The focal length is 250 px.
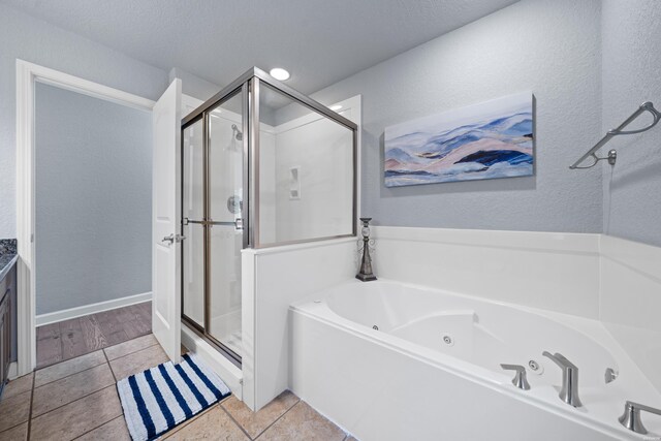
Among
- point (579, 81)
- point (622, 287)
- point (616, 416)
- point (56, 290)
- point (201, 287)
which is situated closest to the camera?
point (616, 416)

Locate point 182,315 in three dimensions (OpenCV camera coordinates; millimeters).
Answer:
(-1297, 832, 2217)

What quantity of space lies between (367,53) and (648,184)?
183 centimetres

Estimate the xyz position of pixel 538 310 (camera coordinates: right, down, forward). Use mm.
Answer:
(1192, 515, 1451)

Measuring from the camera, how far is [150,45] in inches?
76.4

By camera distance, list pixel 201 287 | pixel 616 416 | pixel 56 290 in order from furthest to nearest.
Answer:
pixel 56 290
pixel 201 287
pixel 616 416

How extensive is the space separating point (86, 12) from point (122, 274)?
2.40 meters

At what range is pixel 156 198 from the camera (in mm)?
2098

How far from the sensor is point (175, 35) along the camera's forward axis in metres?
1.84

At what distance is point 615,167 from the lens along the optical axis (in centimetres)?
116

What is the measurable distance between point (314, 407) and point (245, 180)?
4.34ft

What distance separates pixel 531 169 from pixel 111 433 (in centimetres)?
259

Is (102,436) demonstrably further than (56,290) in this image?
No

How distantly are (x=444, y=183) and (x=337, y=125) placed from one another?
98 centimetres

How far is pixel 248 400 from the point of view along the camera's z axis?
1.39 meters

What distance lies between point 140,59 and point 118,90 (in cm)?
34

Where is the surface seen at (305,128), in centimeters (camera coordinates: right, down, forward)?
(-22, -79, 219)

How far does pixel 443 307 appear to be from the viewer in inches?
66.9

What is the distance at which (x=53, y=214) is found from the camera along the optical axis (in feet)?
8.00

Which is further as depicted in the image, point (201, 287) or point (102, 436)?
point (201, 287)

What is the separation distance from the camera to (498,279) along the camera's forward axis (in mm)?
1586

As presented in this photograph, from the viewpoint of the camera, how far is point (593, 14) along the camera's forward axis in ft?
4.32
